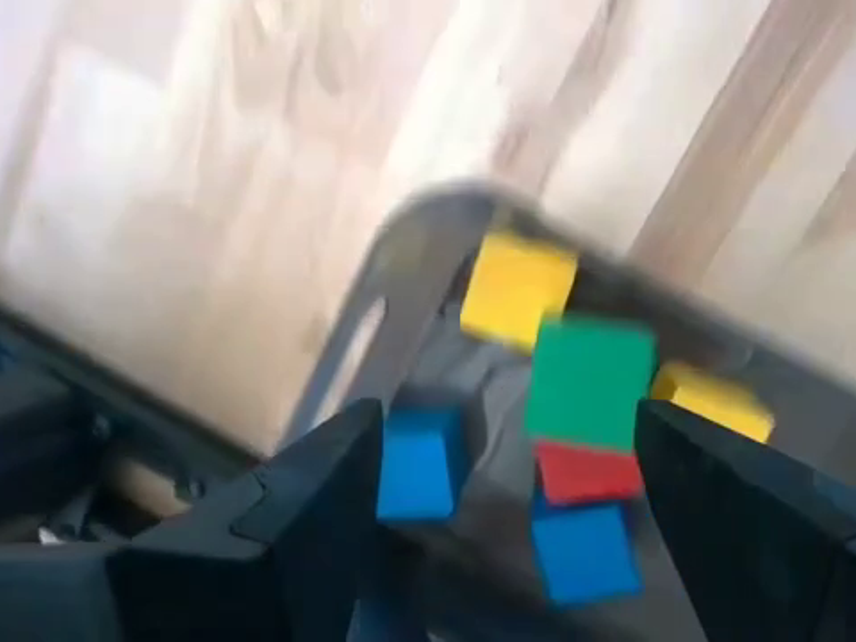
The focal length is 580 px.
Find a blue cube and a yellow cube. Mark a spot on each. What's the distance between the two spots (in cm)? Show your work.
Blue cube: pixel (423, 473), depth ~ 19.5 cm
Yellow cube: pixel (523, 268), depth ~ 17.7 cm
Difference across the image ~ 7.4 cm
Depth difference = 19.5 - 17.7 = 1.8 cm
Straight-line distance = sqrt(difference across the image**2 + depth difference**2) = sqrt(7.4**2 + 1.8**2) = 7.6 cm
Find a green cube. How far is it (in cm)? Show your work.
Position in the image: (594, 353)
Edge pixels: (581, 444), (600, 320)
Span in pixels = sqrt((600 - 581)**2 + (444 - 320)**2) = 125 px
True span ~ 3.4 cm
Depth = focal length * true span / span in pixels = 580 * 3.4 / 125 = 15.8 cm
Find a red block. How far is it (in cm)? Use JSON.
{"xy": [591, 475], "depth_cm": 18.0}
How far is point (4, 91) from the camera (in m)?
0.239
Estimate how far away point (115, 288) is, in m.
0.247
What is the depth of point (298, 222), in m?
0.225
